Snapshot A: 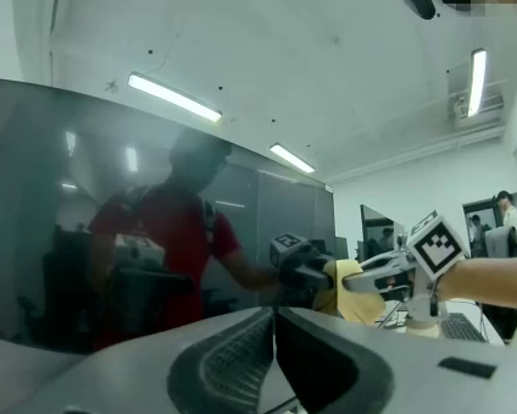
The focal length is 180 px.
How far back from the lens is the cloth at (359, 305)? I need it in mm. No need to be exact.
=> 266 millimetres
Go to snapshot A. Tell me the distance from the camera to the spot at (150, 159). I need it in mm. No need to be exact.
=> 173 millimetres
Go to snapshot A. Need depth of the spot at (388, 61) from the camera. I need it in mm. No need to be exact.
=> 1824 millimetres
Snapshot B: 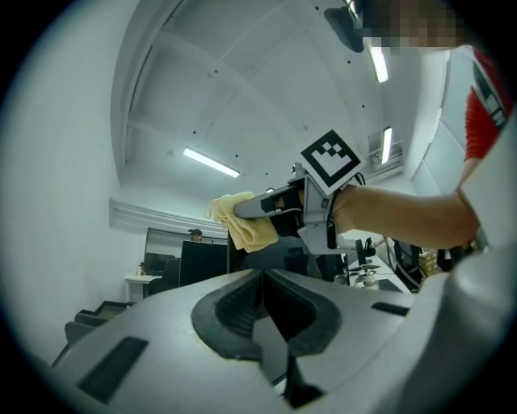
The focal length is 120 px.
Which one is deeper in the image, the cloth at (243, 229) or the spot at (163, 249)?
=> the spot at (163, 249)
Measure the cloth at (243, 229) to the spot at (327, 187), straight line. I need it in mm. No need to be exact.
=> 140 millimetres
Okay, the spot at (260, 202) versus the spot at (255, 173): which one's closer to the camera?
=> the spot at (260, 202)
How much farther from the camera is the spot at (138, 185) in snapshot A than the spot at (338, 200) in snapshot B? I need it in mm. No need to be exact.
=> 32 millimetres
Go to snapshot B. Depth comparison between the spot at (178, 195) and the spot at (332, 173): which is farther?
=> the spot at (178, 195)
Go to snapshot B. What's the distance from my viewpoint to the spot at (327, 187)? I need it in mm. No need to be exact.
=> 116 millimetres
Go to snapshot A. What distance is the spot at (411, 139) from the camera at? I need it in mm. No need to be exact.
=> 2913 millimetres
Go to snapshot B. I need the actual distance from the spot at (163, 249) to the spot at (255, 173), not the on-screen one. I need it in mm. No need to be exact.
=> 3190 millimetres
